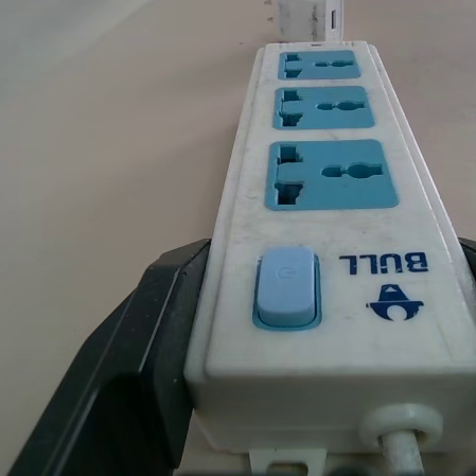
> What's the minimum gripper opening that fits around the small blue switch in millimeters? Roughly is fine.
~11 millimeters
> distance from camera to the white charger near column 307, row 10 in millimeters? Roughly is fine.
~274 millimeters
> How far does the camera sit from the power strip in millimeters? Roughly is fine.
~73 millimeters
